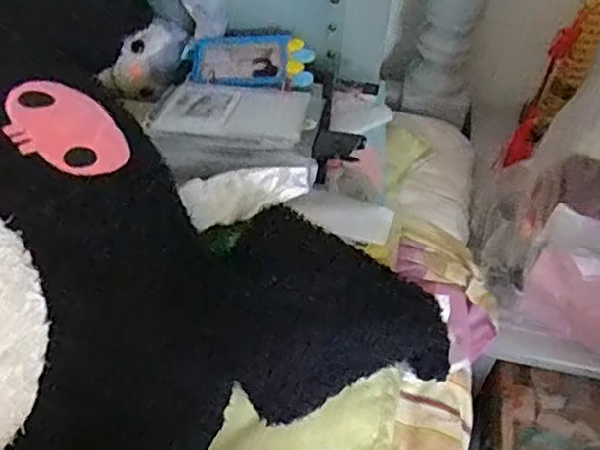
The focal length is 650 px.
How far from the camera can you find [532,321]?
706 mm

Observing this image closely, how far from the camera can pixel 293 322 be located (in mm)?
481

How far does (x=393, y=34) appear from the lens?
87.4cm

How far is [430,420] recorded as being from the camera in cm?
59.4

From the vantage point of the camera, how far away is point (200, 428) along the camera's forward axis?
1.489 ft

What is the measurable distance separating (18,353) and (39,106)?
0.608ft

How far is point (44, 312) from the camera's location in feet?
1.203

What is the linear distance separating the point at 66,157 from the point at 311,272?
0.196 m

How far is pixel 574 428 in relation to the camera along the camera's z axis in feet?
2.607

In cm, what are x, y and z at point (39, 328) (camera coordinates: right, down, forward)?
(-14.9, 5.9, 36.3)

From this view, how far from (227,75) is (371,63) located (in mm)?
224

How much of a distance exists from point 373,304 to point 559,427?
43.8 cm

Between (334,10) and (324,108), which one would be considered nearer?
(324,108)

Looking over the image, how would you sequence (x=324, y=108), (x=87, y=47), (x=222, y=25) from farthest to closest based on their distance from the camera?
(x=222, y=25) → (x=324, y=108) → (x=87, y=47)

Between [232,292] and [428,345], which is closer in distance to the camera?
[232,292]

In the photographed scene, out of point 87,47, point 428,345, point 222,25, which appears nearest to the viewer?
point 428,345

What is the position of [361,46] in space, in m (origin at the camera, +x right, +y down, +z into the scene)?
(0.078, -0.228, 0.830)

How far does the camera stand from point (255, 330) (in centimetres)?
47.5

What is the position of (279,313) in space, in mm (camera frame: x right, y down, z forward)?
(-15, 66, 481)

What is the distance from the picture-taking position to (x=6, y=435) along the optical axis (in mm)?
350

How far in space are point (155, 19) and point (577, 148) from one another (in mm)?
478

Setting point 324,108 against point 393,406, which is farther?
point 324,108
